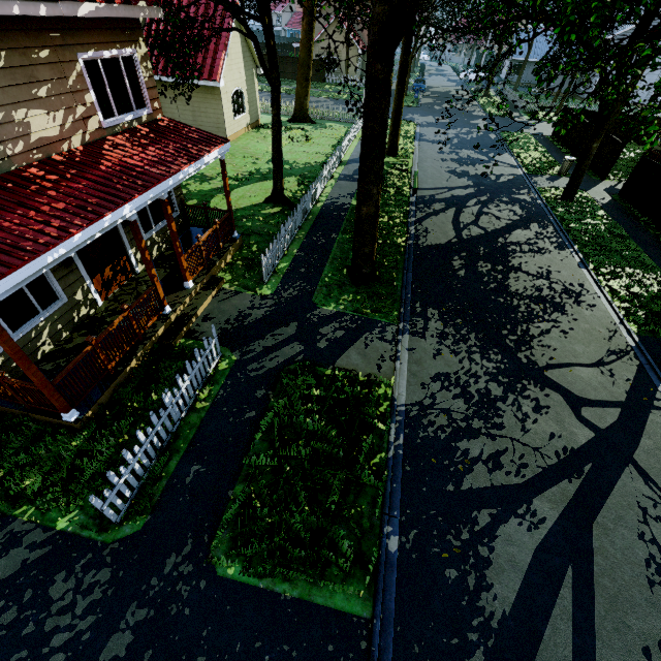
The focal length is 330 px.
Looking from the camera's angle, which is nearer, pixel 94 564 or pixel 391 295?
pixel 94 564

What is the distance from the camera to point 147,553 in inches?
211

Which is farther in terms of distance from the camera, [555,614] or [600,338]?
[600,338]

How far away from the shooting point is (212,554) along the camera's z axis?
542 centimetres

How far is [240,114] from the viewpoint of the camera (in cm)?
2230

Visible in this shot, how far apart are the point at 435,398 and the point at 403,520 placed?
2968 millimetres

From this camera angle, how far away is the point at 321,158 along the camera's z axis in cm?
2039

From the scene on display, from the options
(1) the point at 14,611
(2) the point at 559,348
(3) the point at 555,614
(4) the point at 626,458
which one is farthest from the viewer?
(2) the point at 559,348

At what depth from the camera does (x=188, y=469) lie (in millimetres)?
6371

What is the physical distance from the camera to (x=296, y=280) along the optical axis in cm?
1107

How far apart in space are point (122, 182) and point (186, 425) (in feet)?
17.4

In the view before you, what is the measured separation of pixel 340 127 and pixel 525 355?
970 inches

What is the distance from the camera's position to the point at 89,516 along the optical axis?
18.6 ft

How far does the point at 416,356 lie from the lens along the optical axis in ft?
29.7

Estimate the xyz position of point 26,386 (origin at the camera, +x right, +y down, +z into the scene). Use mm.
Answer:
(-5443, 1007, 5914)

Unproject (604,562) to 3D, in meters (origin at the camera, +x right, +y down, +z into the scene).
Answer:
(4.77, 4.03, 5.75)

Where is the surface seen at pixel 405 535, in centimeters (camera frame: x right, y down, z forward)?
(134, 366, 590)

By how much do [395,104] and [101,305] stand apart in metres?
20.3

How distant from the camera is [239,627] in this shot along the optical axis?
480 cm

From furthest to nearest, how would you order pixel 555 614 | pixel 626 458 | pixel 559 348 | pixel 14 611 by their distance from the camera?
pixel 559 348, pixel 626 458, pixel 555 614, pixel 14 611

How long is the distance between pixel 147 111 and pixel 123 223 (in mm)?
3237

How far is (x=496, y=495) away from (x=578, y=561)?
151 cm

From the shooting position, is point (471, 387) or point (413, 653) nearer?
point (413, 653)
